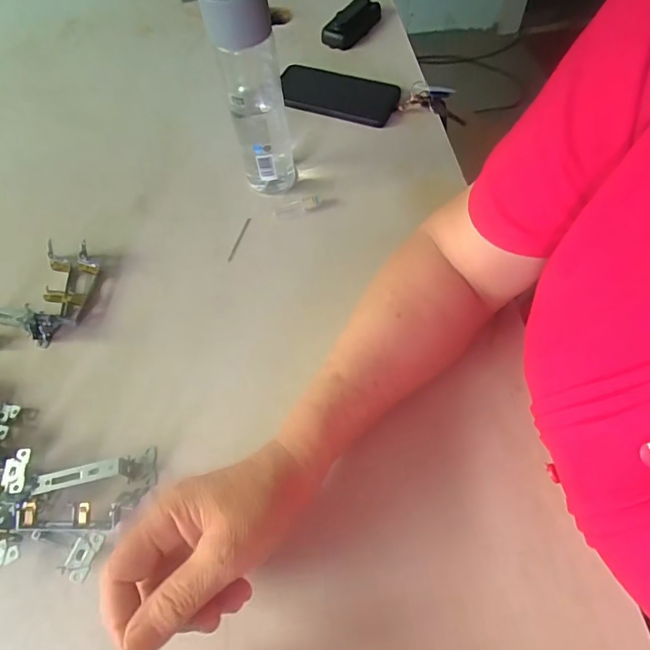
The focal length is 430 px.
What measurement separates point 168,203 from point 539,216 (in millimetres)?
418

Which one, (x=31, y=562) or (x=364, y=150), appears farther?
(x=364, y=150)

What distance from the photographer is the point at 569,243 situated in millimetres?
241

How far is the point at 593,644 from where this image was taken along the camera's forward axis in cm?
28.6

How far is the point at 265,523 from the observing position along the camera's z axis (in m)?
0.256

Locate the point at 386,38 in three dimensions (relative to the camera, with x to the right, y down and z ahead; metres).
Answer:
(0.103, -0.477, 0.717)

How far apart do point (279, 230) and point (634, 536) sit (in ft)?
1.324

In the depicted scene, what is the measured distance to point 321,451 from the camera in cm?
29.2

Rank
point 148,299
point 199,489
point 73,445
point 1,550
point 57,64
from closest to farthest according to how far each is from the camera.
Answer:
1. point 199,489
2. point 1,550
3. point 73,445
4. point 148,299
5. point 57,64

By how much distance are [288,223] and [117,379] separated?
241 mm

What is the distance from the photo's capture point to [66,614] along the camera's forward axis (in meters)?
0.319

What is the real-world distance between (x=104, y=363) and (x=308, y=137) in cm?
37.0

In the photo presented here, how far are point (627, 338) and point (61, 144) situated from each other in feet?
2.476

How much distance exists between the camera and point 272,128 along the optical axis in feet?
1.555

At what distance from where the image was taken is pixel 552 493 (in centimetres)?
33.2

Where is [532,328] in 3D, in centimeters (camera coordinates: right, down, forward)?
(13.4, 0.2, 28.0)

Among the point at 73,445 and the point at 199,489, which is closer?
the point at 199,489

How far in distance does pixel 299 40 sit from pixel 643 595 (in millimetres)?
884

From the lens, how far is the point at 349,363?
12.41 inches

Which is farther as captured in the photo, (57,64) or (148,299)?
(57,64)

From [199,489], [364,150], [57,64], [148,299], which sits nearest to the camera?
[199,489]

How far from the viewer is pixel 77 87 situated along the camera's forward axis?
2.106 feet

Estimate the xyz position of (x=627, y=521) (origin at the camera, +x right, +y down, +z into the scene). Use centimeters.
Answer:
(14.5, 9.4, 20.8)
